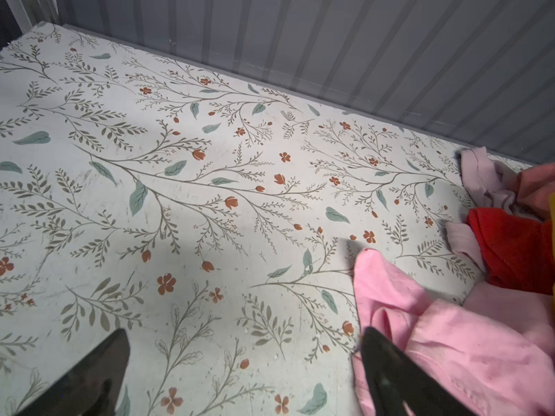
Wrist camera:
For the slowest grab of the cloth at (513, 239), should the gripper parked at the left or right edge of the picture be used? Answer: left
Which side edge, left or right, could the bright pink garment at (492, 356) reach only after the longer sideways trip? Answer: left
